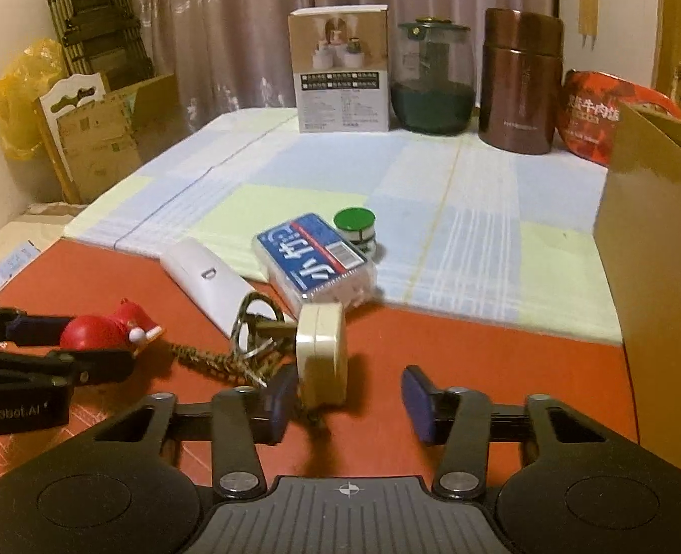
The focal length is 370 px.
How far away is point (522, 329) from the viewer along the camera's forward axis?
0.721ft

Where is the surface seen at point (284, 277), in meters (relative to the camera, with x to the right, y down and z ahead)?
(-0.035, 0.000, 0.233)

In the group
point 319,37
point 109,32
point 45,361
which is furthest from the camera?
point 109,32

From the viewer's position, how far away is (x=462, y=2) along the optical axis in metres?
0.999

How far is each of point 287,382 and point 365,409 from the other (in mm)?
86

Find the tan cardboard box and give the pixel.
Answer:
(676,258)

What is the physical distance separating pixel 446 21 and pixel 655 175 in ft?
1.257

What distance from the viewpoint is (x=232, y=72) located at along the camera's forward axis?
4.751 feet

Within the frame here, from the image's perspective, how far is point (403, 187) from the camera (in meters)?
0.372

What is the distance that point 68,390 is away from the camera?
115 millimetres

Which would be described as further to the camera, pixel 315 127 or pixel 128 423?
pixel 315 127

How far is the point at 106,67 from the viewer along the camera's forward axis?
1.308 m

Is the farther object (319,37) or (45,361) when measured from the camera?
(319,37)

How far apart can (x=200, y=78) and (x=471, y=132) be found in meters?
1.488

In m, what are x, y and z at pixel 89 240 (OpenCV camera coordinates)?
(-0.279, -0.041, 0.349)

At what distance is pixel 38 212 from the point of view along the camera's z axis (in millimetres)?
1117

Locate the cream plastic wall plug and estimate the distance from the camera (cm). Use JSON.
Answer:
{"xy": [322, 356], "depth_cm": 16.4}

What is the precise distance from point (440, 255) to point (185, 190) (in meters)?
0.303

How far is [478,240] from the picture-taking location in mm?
295
